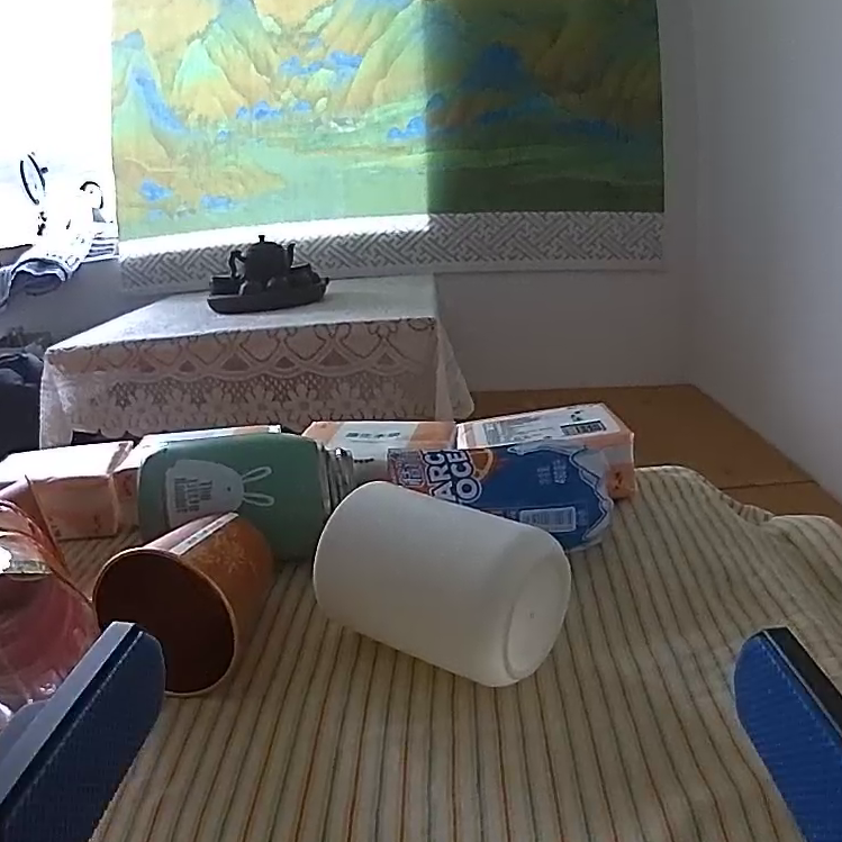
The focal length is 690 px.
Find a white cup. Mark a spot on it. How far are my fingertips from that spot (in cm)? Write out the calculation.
Where the fingertips would meet: pixel (453, 620), depth ≈ 12.9 cm
White cup: pixel (444, 598), depth ≈ 26.5 cm
Forward = object depth − fingertip depth = 26.5 − 12.9 = 13.6 cm
Right of the fingertips ≈ -0.2 cm
Down from the fingertips ≈ 2.9 cm
Total distance = √(forward² + right² + down²) = √(13.6² + (-0.2)² + 2.9²) = 13.9 cm
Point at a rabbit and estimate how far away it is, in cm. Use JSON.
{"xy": [231, 495], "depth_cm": 36.6}
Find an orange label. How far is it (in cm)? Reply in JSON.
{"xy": [0, 624], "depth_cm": 23.3}
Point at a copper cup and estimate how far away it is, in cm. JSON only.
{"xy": [188, 598], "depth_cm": 29.6}
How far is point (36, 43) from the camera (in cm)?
205.0
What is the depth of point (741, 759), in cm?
23.0
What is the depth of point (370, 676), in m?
0.302
